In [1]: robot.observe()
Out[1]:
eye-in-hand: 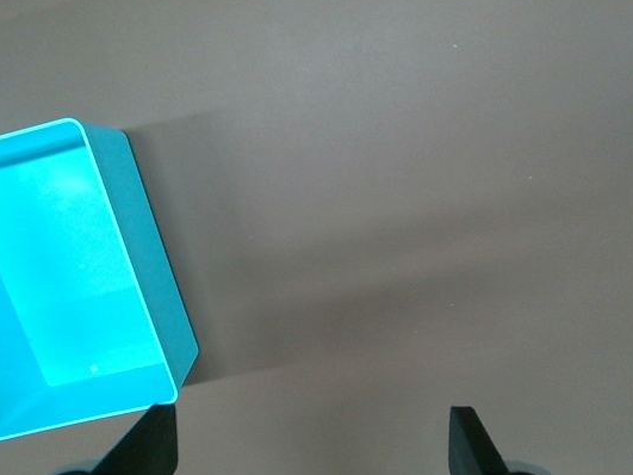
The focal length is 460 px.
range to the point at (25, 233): 23.7 in
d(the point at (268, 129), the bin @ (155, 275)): 8.4 in
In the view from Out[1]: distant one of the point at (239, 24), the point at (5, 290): The point at (5, 290)
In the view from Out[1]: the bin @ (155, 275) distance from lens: 21.4 in
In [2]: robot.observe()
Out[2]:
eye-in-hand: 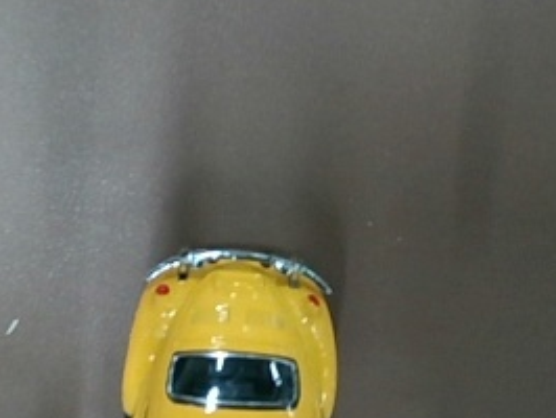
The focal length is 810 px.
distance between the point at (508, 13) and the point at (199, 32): 2.8 in
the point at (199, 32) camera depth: 7.2 in
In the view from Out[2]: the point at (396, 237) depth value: 7.5 in
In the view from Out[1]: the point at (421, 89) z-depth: 20.5 in
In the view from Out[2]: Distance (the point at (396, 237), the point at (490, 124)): 1.3 in
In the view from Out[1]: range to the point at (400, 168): 21.3 in
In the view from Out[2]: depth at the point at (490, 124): 7.5 in
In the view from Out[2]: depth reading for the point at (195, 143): 7.3 in
